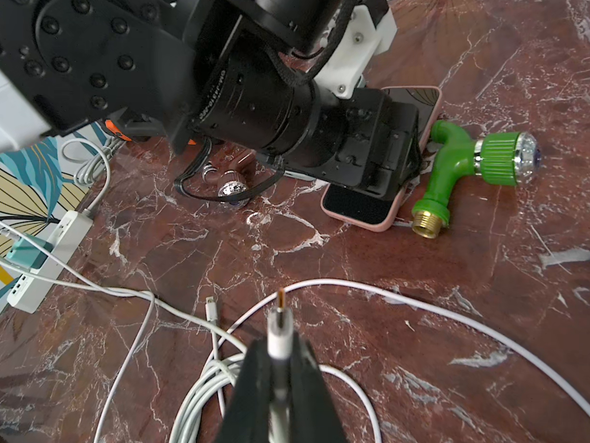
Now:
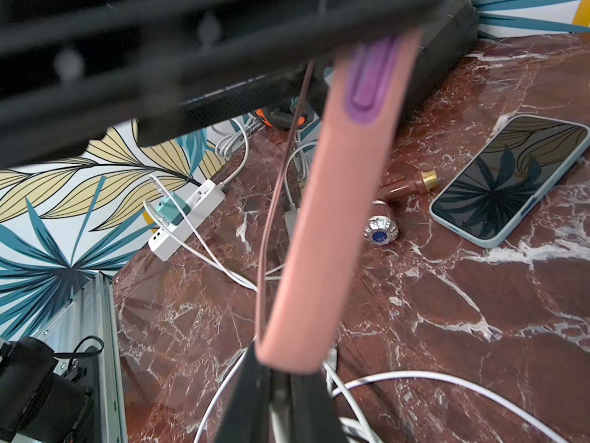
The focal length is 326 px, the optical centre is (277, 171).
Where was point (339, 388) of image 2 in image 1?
[223, 336]
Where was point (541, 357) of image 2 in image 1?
[353, 240]
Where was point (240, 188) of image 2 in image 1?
[108, 208]
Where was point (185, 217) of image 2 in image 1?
[48, 254]
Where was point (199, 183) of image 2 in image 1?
[61, 219]
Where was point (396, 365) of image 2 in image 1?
[262, 296]
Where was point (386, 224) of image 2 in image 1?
[238, 188]
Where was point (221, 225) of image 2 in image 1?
[93, 251]
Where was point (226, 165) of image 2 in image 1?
[89, 193]
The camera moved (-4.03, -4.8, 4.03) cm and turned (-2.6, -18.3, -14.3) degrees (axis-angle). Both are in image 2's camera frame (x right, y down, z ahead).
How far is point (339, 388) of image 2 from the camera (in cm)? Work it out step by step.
Match in image 1: (223, 336)
Lens distortion: small, but non-square pixels can throw off triangulation
Depth ≈ 28.1 cm
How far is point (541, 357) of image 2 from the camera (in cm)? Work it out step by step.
Match in image 1: (353, 240)
Lens distortion: small, but non-square pixels can throw off triangulation
Depth ≈ 22.9 cm
